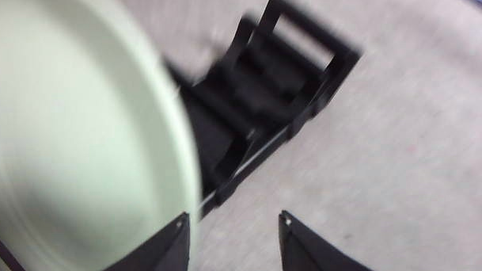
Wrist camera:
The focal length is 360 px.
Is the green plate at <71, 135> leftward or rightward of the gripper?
left

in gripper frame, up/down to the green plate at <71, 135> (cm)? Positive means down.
-0.7

